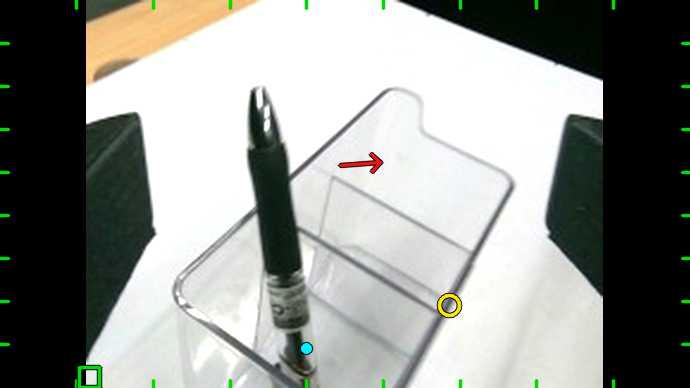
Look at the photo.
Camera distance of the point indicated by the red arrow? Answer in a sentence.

The distance between the lens and the point indicated by the red arrow is 23.2 centimetres.

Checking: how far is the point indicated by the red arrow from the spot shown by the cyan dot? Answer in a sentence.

The estimated distance from the spot shown by the cyan dot to the point indicated by the red arrow is 9.6 centimetres.

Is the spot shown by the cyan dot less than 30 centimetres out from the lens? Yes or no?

Yes.

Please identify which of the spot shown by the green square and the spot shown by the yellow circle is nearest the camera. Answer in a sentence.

For the spot shown by the green square versus the spot shown by the yellow circle, closer to the camera is the spot shown by the yellow circle.

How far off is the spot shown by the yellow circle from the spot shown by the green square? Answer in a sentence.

The spot shown by the yellow circle lies at a distance from the spot shown by the green square of about 15.6 centimetres.

